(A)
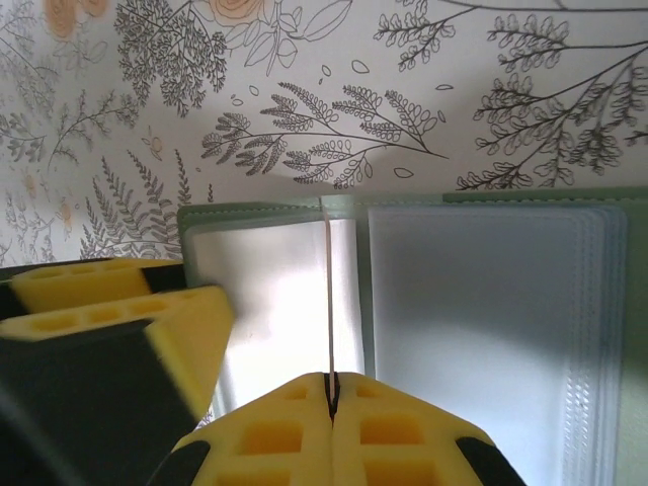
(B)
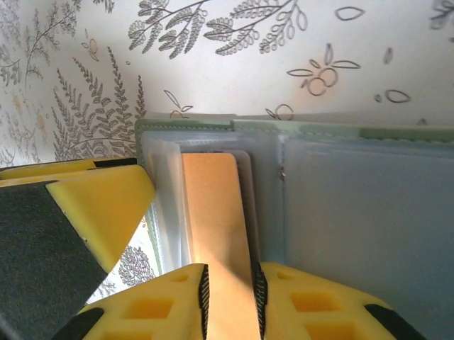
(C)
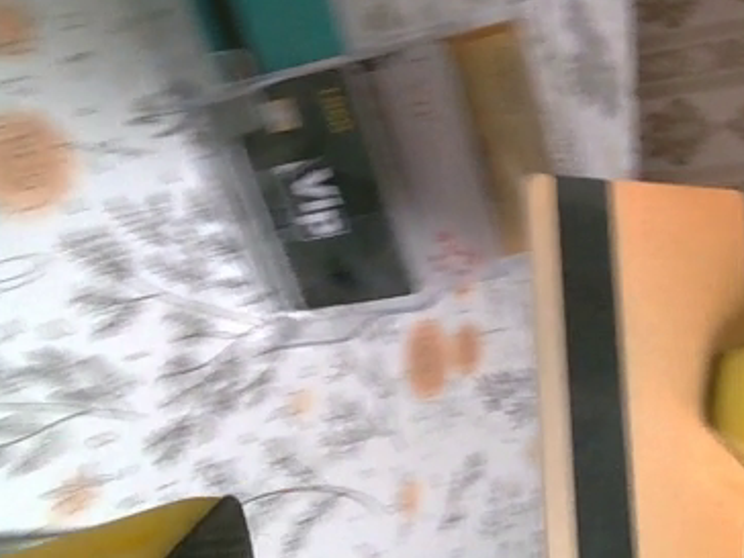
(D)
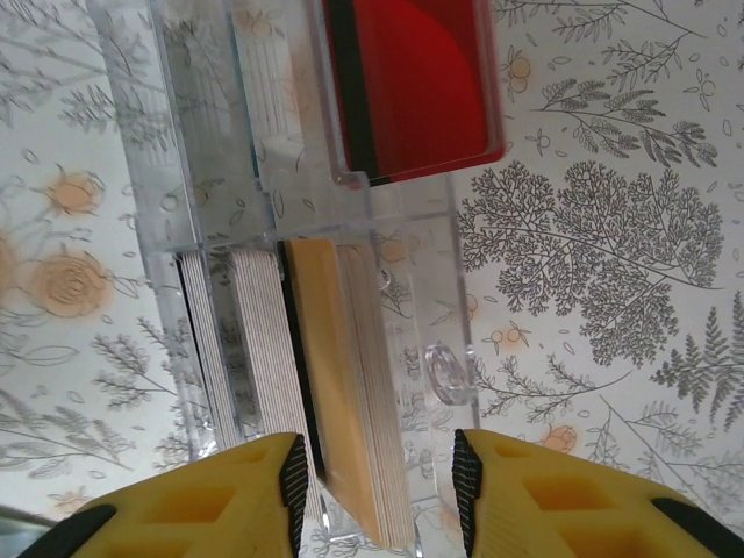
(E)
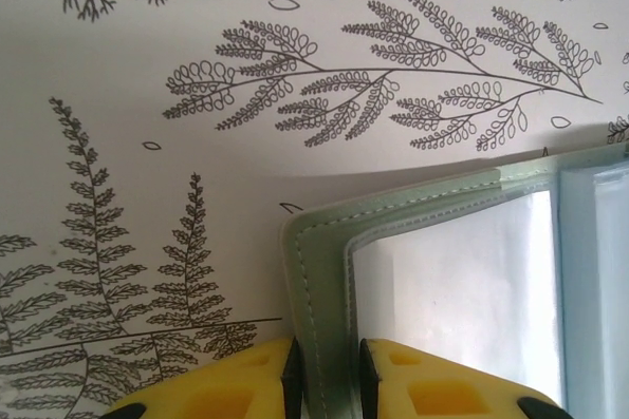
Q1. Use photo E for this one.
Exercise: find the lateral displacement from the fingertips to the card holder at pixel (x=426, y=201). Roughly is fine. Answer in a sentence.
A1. That's 1 inch to the right.

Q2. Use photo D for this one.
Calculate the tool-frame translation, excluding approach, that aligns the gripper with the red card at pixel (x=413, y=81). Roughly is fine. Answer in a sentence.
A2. Jog 0 inches to the right and 3 inches up.

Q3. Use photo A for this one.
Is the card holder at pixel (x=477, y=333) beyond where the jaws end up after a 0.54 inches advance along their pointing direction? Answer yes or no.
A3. Yes

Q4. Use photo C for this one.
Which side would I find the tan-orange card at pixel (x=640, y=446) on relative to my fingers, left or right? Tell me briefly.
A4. From what I can see, right.

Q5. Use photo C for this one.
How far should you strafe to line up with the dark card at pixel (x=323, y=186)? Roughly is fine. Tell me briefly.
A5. Close to 2 inches to the left.

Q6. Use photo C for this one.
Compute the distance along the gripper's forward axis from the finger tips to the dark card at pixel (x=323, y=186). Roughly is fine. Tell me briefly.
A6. The dark card at pixel (x=323, y=186): 8 inches.

